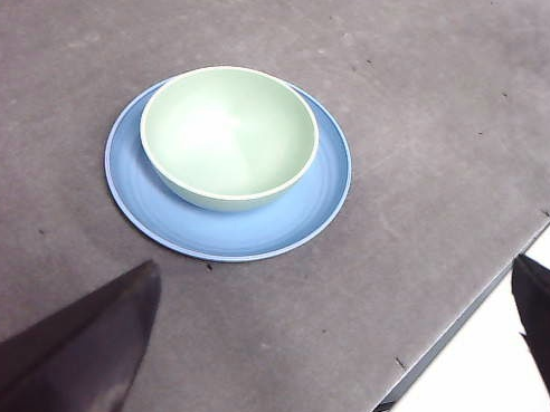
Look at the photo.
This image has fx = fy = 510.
From the gripper, is the plate seen at (268, 230) toward the left or right edge of the image?
left

With respect to the plate seen at (268, 230), does the bowl seen at (231, 137) appear down or up in the frame?
up

For alignment with the gripper, which side of the frame should the bowl seen at (231, 137) be shifted toward?
right

After a forward step of 800mm, would the gripper's fingertips sit short of the bowl seen at (231, 137)?
no

